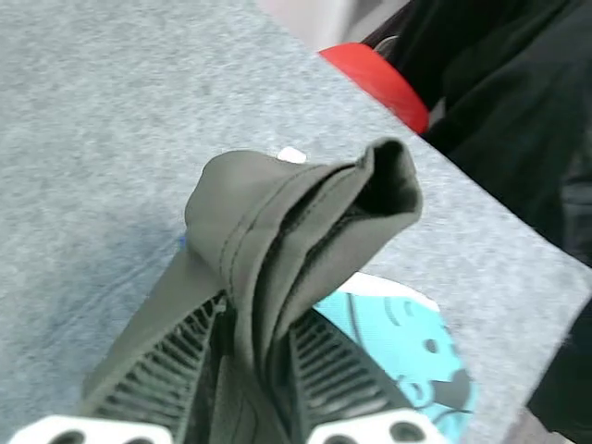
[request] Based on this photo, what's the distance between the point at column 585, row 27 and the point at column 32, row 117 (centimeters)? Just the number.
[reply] 50.7
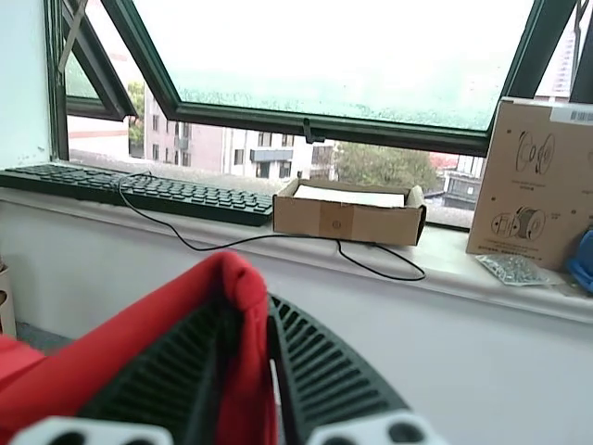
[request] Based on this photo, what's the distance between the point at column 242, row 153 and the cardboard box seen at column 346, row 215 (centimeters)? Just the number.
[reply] 48.9
